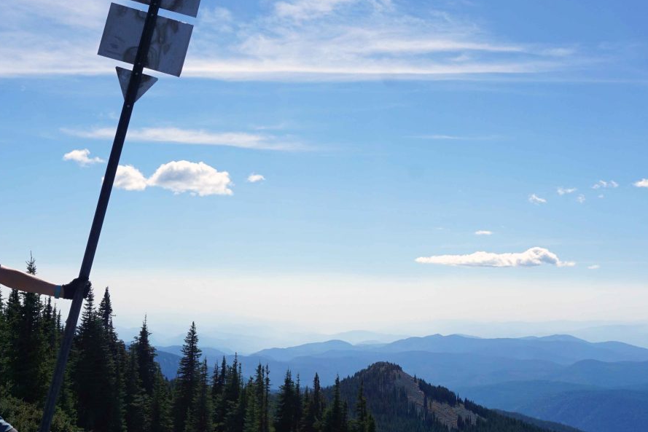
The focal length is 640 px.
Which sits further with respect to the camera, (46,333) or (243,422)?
(243,422)

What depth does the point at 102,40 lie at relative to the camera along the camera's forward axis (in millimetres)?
5932

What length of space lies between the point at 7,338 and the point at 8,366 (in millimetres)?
2811

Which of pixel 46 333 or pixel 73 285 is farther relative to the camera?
pixel 46 333

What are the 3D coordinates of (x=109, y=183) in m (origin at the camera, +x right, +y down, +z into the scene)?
(-2.06, -0.30, 6.03)

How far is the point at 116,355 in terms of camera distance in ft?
206

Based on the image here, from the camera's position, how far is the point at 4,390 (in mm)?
17378

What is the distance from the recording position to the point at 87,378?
162 feet

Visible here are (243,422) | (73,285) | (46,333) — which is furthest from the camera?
(243,422)

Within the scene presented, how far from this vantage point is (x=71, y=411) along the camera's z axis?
32983mm

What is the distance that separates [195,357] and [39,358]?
3196 cm

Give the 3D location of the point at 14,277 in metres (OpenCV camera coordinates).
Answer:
(-2.77, 0.55, 5.55)

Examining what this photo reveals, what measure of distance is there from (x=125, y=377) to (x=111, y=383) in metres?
10.5

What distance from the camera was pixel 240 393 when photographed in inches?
2838

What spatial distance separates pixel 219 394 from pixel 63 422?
6602 cm

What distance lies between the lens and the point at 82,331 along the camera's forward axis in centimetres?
5433

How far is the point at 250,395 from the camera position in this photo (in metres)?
67.6

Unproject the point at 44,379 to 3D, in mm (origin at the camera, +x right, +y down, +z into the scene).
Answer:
(-17455, 10215, 38503)

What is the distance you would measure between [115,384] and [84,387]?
271 centimetres

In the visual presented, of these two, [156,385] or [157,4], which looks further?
[156,385]

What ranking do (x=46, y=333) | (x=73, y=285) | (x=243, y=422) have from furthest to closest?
(x=243, y=422) → (x=46, y=333) → (x=73, y=285)

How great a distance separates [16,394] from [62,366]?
3492 cm

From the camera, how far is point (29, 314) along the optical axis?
133 ft
